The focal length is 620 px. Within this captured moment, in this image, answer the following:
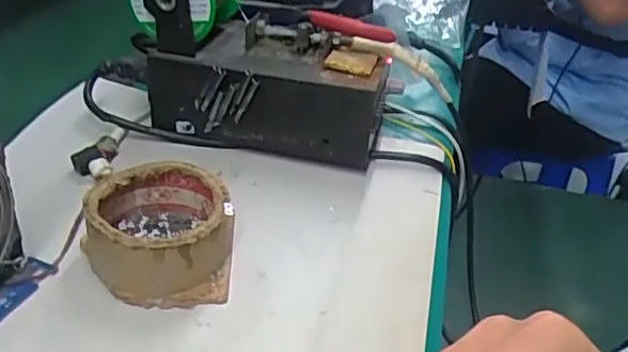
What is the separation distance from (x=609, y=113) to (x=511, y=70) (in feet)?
0.60

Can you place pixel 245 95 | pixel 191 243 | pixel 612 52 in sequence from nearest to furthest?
pixel 191 243
pixel 245 95
pixel 612 52

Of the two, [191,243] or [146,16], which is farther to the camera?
[146,16]

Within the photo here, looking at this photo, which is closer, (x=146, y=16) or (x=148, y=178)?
(x=148, y=178)

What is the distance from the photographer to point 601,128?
1094mm

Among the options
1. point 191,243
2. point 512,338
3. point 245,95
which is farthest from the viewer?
point 245,95

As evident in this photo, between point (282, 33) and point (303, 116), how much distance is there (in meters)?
0.08

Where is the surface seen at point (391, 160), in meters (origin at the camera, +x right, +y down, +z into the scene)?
(0.062, -0.012, 0.497)

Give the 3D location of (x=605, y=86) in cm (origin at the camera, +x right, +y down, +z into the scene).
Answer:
(49.0, -15.0, 104.9)

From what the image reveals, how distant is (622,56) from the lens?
105.5cm

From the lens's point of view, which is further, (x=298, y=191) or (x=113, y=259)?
(x=298, y=191)

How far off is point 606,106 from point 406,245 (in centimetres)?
79.4

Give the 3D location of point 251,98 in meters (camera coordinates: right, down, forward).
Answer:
(-0.046, -0.057, 0.459)

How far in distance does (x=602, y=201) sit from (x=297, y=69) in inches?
27.93

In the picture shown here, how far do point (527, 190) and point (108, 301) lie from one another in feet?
2.53

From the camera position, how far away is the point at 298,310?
364 mm

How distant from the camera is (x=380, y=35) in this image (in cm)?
46.5

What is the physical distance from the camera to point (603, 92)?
105.1 cm

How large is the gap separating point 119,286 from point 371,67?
0.773 ft

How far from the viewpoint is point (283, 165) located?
484 millimetres

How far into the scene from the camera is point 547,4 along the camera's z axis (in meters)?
0.83

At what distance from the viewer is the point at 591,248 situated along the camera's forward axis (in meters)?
0.89

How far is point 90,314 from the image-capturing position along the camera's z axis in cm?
34.8
